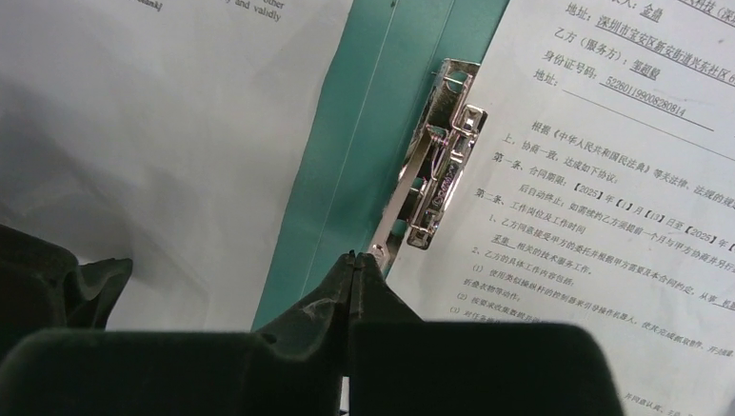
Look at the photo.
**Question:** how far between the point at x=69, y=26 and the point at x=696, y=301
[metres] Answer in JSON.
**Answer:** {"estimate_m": 0.32}

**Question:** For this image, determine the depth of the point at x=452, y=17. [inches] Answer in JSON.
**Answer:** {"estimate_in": 6}

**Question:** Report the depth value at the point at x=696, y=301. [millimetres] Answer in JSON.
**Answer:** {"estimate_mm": 208}

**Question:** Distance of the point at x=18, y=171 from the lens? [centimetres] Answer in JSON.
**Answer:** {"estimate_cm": 20}

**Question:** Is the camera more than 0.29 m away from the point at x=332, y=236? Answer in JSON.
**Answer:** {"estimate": false}

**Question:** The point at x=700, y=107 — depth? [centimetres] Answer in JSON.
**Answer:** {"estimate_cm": 17}

